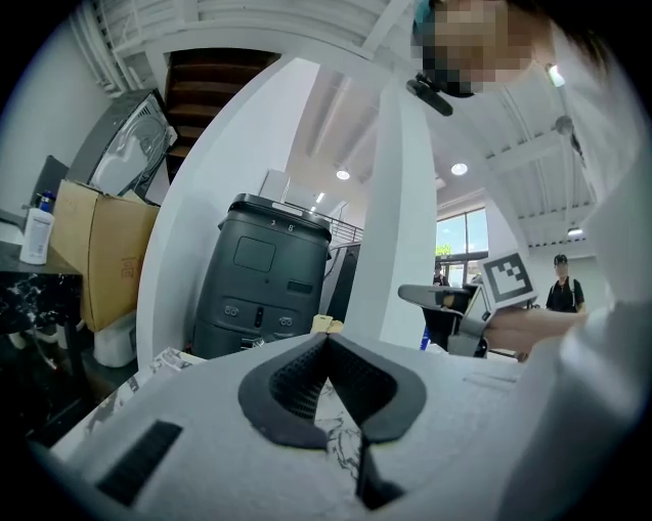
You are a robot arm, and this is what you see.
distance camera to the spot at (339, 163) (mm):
5250
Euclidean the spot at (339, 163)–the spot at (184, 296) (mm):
6166
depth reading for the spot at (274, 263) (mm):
635
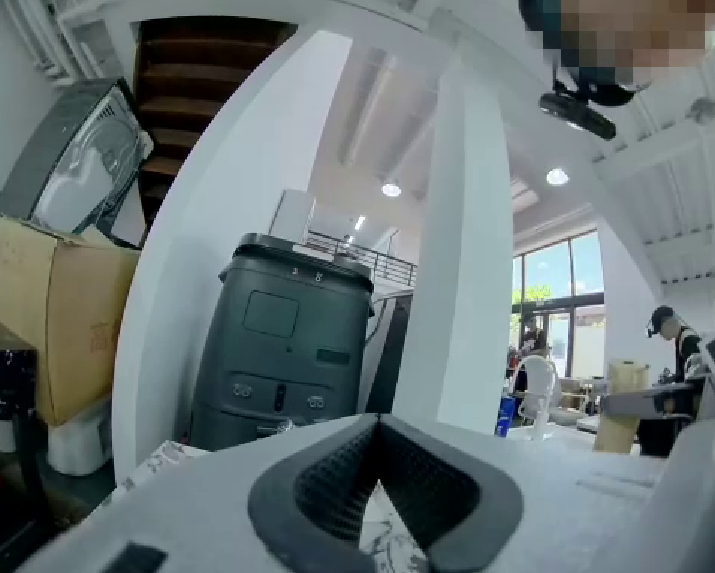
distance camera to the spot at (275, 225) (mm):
1804
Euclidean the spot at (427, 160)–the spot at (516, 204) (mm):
2718
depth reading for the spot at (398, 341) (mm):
977
